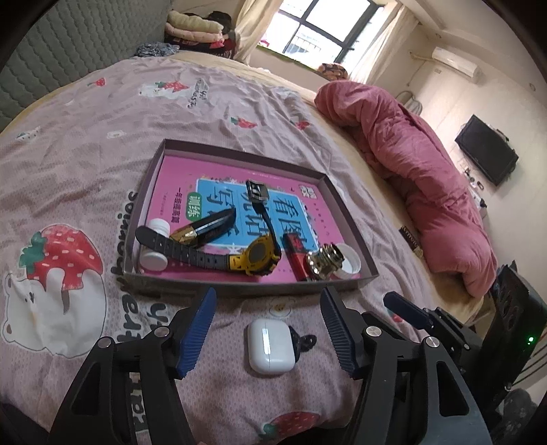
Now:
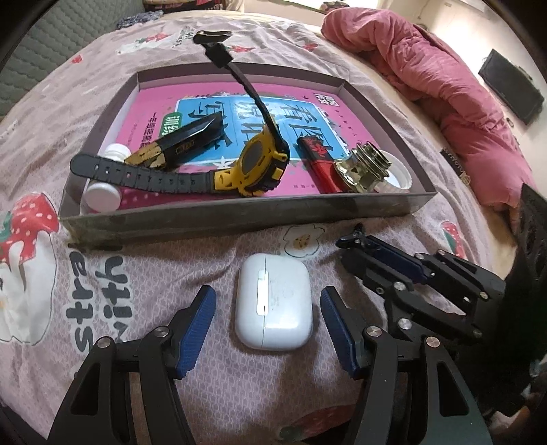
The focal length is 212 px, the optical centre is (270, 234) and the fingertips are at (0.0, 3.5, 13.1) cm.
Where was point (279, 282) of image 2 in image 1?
[274, 335]
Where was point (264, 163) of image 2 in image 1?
[265, 260]
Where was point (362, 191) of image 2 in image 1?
[322, 278]
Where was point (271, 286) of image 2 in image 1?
[270, 338]
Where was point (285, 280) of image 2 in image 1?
[278, 334]
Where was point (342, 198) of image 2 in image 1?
[308, 284]
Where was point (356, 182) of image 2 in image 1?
[319, 272]
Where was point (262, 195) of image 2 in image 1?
[261, 278]
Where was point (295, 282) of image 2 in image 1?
[283, 334]
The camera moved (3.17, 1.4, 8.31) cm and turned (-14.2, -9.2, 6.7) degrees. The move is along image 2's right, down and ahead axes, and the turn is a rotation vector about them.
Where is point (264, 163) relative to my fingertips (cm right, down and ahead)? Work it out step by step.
Same point in image 1: (265, 260)
Lens distortion: small
Corrected for the turn = (265, 260) rotated by (14.2, 9.2, -6.7) degrees = (299, 206)
Shift in y = 206 − 163 = 43 px
Pixels from centre = 206 − 234 = -28 px
Depth = (focal length × move down − pixels from centre × move ahead) / shift = (212 × 1.4 − (-28) × 8.31) / 43 = (296.8 − (-232.68)) / 43 = 529.48 / 43 = 12.3 cm
Right of the camera ≈ -0.3 cm
Down from the camera ≈ -4.3 cm
From the fingertips = (right, down, depth) − fingertips = (-0.3, -4.3, 12.3) − (0.0, 3.5, 13.1) = (-0.3, -7.8, -0.8) cm
Is that point where the fingertips would close? no
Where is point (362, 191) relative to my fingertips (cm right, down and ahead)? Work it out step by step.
Same point in image 1: (322, 278)
Lens distortion: too large to triangulate
Depth ≈ 14.5 cm
Right of the camera ≈ 6.9 cm
Down from the camera ≈ -3.2 cm
From the fingertips = (right, down, depth) − fingertips = (6.9, -3.2, 14.5) − (0.0, 3.5, 13.1) = (6.9, -6.7, 1.4) cm
Is that point where the fingertips would close? no
